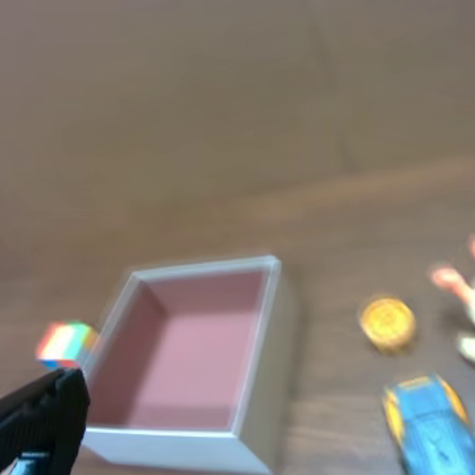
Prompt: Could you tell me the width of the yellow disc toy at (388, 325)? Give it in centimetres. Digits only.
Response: 5.5

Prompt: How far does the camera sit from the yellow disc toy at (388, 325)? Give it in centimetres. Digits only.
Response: 43.6

